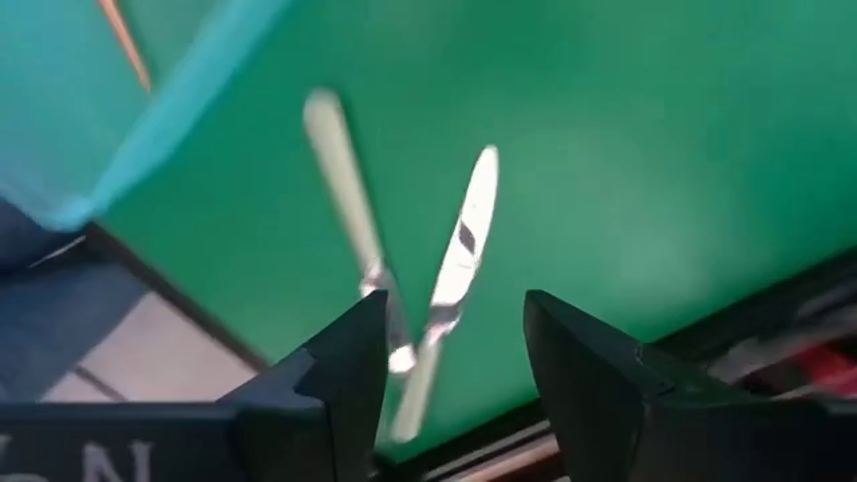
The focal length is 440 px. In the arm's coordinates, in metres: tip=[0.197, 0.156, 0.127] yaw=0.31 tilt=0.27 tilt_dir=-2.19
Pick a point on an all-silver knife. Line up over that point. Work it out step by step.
All-silver knife: at (461, 241)
Spot straight below the gripper: (508, 153)
Offset right in the picture ≈ -0.022 m
Offset up in the picture ≈ -0.052 m
Picture right, in the arm's axes = (cos(yaw), sin(yaw)) = (cos(0.31), sin(0.31)) = (0.952, 0.305)
Picture up, in the arm's axes = (-sin(yaw), cos(yaw)) = (-0.305, 0.952)
Move = offset right × picture right + offset up × picture up = -0.022 × (0.952, 0.305) + (-0.052) × (-0.305, 0.952) = (-0.005, -0.056) m
Target = tip + move = (0.197, 0.156) + (-0.005, -0.056) = (0.192, 0.100) m
Distance to move = √((-0.005)² + (-0.056)²) = 0.056 m
Lined up to begin with (within 0.02 m)? 0.056 ≥ 0.02, so no
